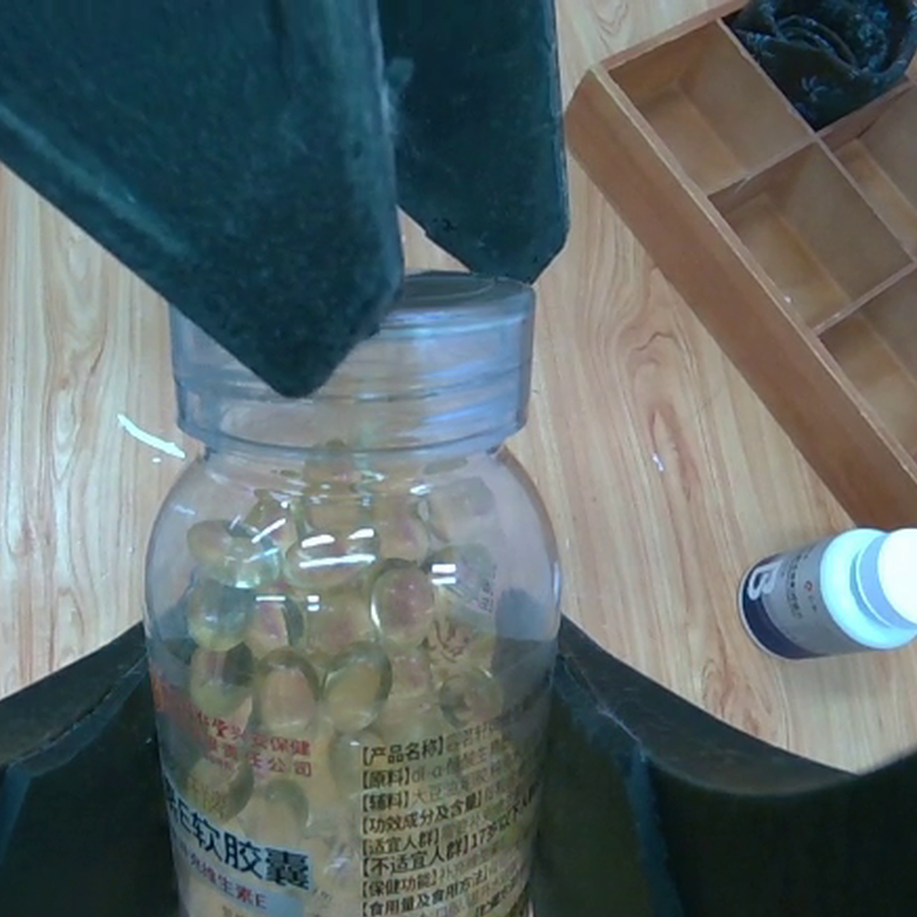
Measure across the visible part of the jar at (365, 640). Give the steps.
Physical size ≈ 4.8 cm
Endpoints: (147, 640), (555, 640)
Size in the image = 555 - 147 = 408 px
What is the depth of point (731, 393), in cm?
42.4
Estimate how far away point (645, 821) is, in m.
0.064
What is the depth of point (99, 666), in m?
0.103
